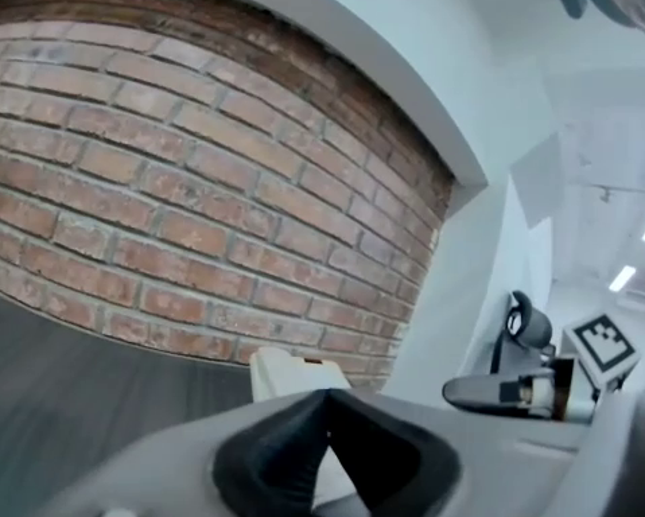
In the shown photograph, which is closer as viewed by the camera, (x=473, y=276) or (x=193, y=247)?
(x=193, y=247)

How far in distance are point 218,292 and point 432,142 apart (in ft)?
2.215

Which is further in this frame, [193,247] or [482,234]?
[482,234]

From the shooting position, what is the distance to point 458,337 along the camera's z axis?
476mm

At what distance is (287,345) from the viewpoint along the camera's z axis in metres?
0.411

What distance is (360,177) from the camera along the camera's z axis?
0.471m

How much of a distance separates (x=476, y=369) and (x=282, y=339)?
0.619 meters

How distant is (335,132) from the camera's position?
430 mm

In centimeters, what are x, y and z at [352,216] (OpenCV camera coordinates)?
(6.8, -9.9, 46.8)

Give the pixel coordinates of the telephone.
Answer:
[283,372]

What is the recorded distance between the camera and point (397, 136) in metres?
0.523

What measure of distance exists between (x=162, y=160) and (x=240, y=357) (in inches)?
15.35

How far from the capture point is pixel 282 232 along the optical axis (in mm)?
390

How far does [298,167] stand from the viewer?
39.6 centimetres

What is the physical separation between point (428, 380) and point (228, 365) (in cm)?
54.2

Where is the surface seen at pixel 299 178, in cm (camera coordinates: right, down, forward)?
(-4.5, -16.1, 39.9)

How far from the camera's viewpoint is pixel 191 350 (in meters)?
0.312

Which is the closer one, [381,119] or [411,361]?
[381,119]
